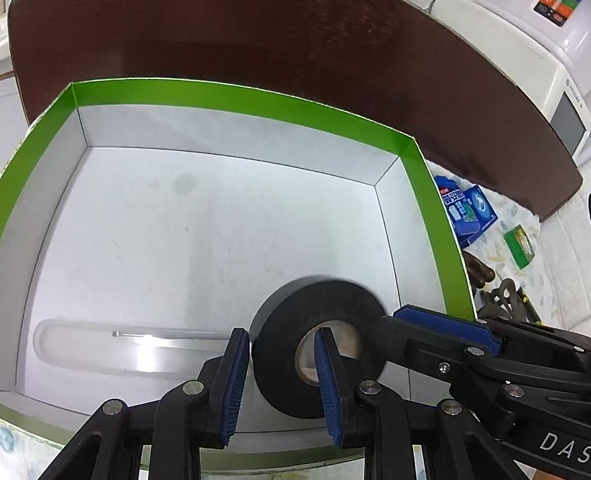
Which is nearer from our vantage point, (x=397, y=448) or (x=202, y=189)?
(x=397, y=448)

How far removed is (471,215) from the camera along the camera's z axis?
0.210m

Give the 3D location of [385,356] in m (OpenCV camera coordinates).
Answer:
(0.039, 0.049, 0.105)

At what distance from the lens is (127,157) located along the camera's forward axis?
18.6 centimetres

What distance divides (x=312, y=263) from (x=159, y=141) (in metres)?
0.154

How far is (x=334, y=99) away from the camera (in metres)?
0.230

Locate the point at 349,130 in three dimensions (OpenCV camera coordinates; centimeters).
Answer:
(4.2, -8.6, 19.9)

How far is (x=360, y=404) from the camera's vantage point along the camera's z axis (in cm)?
7.0

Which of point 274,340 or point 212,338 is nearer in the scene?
point 274,340

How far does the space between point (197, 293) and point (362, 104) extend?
0.218m

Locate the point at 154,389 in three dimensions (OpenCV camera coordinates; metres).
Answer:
(-0.077, 0.080, 0.119)

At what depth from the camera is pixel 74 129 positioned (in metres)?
0.150

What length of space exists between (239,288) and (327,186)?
120 mm

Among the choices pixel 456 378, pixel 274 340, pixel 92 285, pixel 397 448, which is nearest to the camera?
pixel 397 448

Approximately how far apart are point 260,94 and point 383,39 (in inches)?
4.63

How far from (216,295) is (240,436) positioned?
0.085 metres

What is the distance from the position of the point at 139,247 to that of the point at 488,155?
1.274 feet

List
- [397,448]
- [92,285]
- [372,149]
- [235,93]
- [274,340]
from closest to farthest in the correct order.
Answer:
1. [397,448]
2. [274,340]
3. [92,285]
4. [235,93]
5. [372,149]

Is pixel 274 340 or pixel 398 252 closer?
pixel 274 340

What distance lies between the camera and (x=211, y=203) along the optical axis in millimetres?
190

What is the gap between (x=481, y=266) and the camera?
0.744ft

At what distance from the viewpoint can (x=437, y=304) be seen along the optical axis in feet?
0.534

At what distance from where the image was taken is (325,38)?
0.176m
